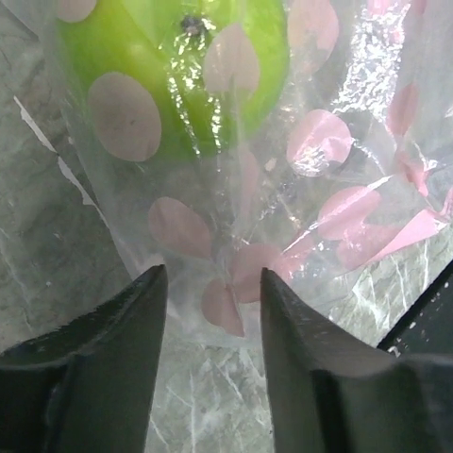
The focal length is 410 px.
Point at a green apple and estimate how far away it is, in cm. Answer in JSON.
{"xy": [143, 40], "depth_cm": 10.7}
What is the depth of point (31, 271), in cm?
16.2
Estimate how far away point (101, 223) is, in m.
0.174
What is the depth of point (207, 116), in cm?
11.8
